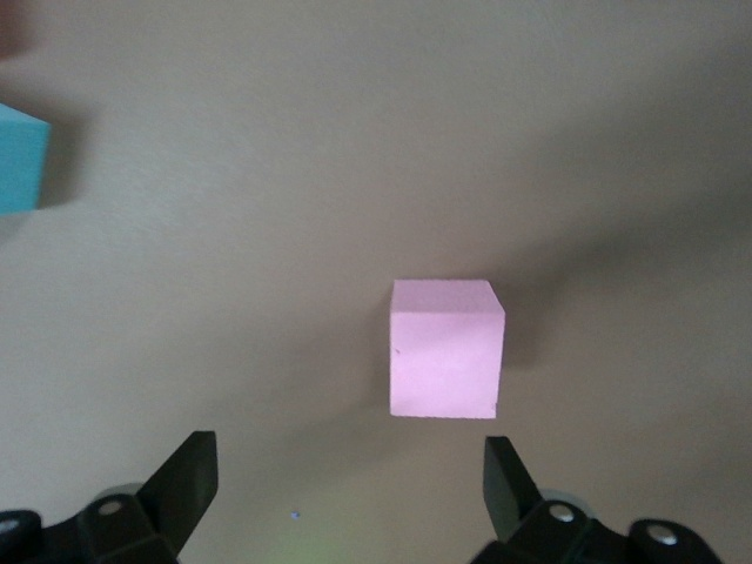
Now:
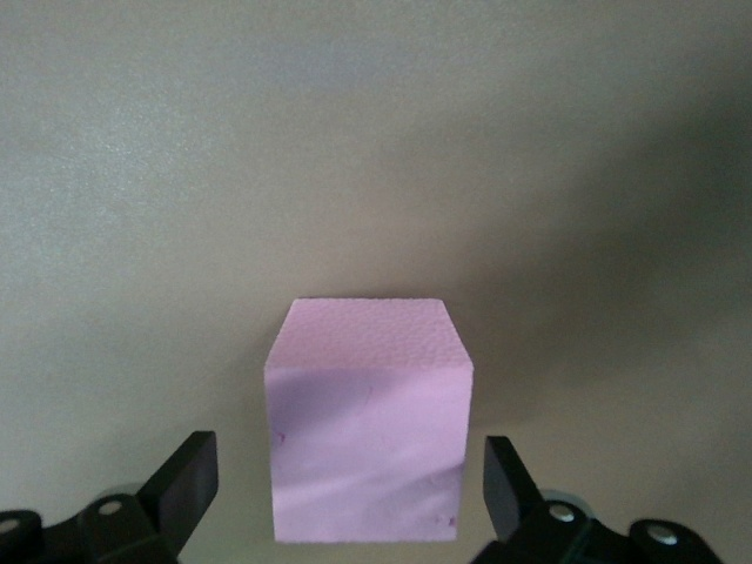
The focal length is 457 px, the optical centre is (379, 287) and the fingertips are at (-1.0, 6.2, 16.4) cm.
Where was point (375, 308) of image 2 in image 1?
[446, 284]
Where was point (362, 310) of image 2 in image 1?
[438, 286]
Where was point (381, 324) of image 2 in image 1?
[451, 293]
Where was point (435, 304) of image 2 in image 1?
[484, 283]
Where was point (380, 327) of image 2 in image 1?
[450, 294]
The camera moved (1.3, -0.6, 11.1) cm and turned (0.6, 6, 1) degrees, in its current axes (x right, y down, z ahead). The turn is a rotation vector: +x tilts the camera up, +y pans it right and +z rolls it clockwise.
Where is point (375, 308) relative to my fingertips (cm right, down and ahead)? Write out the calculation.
Same point in image 1: (446, 284)
Lens distortion: small, but the point shifts too little to triangulate reliably
Depth ≈ 17.3 cm
Right of the camera = (x − centre x) × depth / focal length = (375 − 379) × 17.3 / 457 = -0.2 cm
Down from the camera = (y − centre y) × depth / focal length = (308 − 287) × 17.3 / 457 = 0.8 cm
From the fingertips = (right, down, depth) − fingertips = (-0.2, 0.8, 17.3) − (-1.0, 6.2, 16.4) = (0.8, -5.4, 0.9) cm
Would closing now pinch that exact spot? no
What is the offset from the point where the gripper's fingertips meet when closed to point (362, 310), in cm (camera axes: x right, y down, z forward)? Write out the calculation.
Same point in image 1: (438, 286)
Lens distortion: small
Without the rotation = (438, 286) rotated by (-0.6, -6, -1) degrees = (390, 290)
Parallax in x = 390 − 362 = 28 px
Pixels from centre = 390 − 379 = 11 px
Depth = (focal length × move right − pixels from centre × move ahead) / parallax = (457 × 1.3 − 11 × 11.1) / 28 = (594.1 − 122.1) / 28 = 472 / 28 = 16.9 cm
Right of the camera = (x − centre x) × depth / focal length = (362 − 379) × 16.9 / 457 = -0.6 cm
Down from the camera = (y − centre y) × depth / focal length = (310 − 287) × 16.9 / 457 = 0.9 cm
From the fingertips = (right, down, depth) − fingertips = (-0.6, 0.9, 16.9) − (-1.0, 6.2, 16.4) = (0.4, -5.3, 0.5) cm
Would closing now pinch that exact spot? no
